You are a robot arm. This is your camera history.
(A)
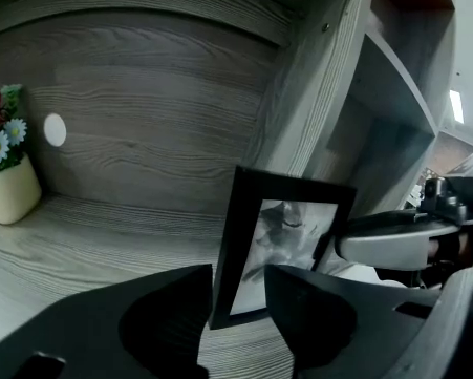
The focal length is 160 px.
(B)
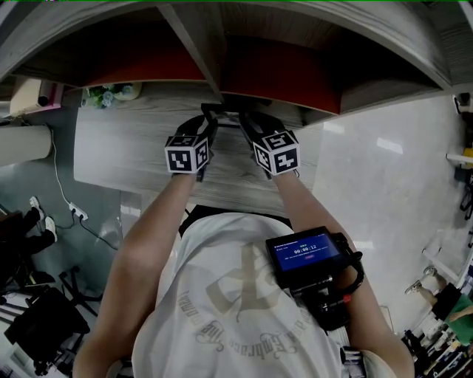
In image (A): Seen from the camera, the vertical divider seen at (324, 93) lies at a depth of 0.09 m.
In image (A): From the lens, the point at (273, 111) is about 0.17 m away.
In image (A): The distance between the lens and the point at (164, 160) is 0.21 m.
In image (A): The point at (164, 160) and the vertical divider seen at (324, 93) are 0.21 m apart.
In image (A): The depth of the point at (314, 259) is 0.14 m.
